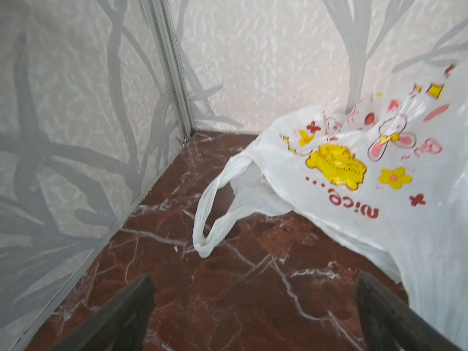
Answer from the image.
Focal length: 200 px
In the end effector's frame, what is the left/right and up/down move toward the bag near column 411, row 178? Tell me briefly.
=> It's 221 mm right and 50 mm down.
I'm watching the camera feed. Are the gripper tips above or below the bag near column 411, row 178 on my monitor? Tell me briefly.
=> In the picture, the gripper tips are below the bag near column 411, row 178.
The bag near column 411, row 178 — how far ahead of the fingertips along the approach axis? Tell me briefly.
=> Approximately 184 mm.
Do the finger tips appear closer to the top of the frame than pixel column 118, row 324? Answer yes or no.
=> Yes.
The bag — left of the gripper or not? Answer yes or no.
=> No.
